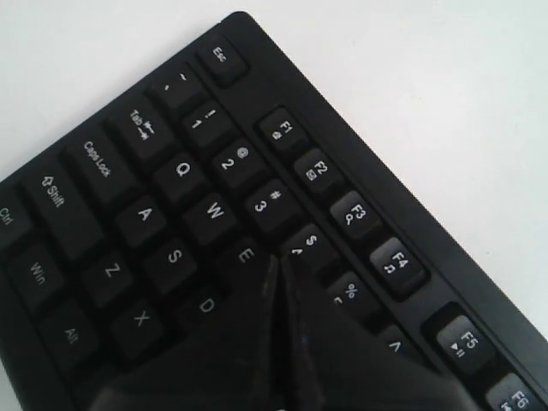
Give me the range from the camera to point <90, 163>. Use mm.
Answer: Roughly 150 mm
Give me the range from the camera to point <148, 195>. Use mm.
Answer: Roughly 144 mm
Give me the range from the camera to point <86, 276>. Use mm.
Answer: Roughly 139 mm
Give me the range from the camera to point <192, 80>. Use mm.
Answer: Roughly 154 mm
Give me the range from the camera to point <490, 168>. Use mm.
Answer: Roughly 156 mm
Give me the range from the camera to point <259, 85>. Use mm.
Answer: Roughly 153 mm
